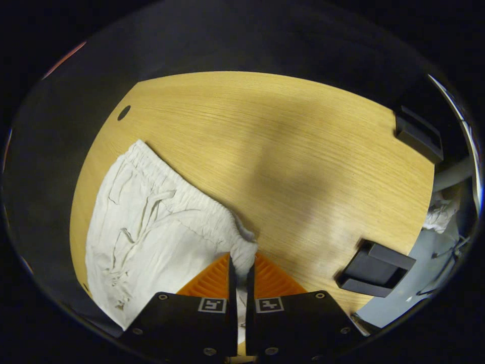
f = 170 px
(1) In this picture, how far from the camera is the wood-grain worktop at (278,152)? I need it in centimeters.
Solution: 16.2
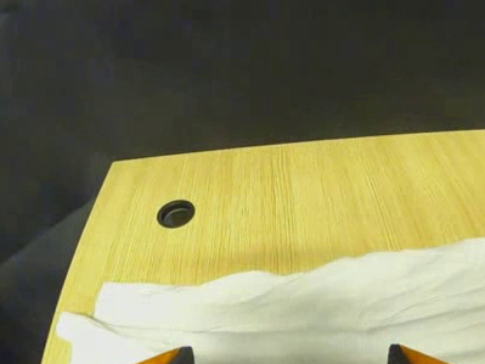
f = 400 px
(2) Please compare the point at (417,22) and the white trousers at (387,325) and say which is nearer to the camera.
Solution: white trousers at (387,325)
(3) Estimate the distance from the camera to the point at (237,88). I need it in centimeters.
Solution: 51.7
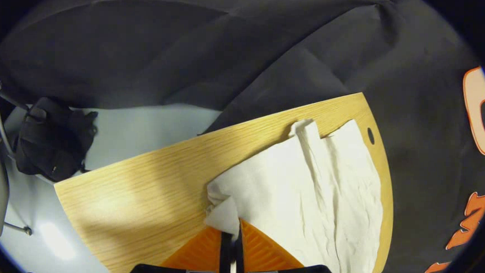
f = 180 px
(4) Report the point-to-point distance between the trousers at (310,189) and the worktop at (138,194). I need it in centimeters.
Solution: 19.7
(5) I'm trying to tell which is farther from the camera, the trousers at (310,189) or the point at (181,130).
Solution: point at (181,130)
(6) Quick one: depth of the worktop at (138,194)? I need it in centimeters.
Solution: 11.6
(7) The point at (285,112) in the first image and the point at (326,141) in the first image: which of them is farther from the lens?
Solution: point at (285,112) in the first image
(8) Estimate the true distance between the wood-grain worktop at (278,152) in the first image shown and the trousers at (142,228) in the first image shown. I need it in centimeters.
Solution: 20.0
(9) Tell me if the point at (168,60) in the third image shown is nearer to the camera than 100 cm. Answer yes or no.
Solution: yes
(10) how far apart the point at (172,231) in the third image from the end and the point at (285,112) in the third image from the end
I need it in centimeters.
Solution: 20.0
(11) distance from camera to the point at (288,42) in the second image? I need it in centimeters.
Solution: 45.2
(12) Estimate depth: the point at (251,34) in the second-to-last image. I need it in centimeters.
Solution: 44.2
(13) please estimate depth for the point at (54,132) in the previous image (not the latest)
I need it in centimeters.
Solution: 54.4
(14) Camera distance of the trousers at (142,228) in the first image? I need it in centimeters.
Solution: 18.6
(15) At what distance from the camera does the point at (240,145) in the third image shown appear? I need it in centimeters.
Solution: 17.9
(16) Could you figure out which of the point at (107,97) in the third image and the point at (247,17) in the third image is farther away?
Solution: point at (107,97) in the third image
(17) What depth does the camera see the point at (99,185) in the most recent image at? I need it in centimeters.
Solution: 10.0
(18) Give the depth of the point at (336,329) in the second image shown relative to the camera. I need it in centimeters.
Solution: 35.7
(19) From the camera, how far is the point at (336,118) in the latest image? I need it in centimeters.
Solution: 31.2
